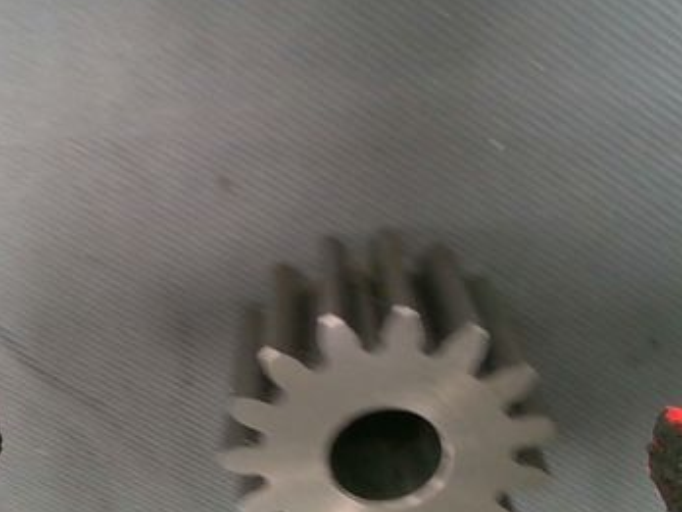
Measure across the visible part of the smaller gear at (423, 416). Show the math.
Real span ≈ 4.0 cm
Endpoints: (240, 379), (543, 441)
Span in pixels = √((543 - 240)² + (441 - 379)²) = 309 px
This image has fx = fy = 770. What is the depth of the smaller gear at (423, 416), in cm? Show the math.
Depth = focal length · real span / span in pixels = 770 · 4.0 / 309 = 10.0 cm
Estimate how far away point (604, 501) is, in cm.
13.3
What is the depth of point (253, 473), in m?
0.101
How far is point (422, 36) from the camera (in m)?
0.102
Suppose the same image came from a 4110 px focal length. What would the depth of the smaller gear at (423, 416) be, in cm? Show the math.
Depth = focal length · real span / span in pixels = 4110 · 4.0 / 309 = 53.2 cm
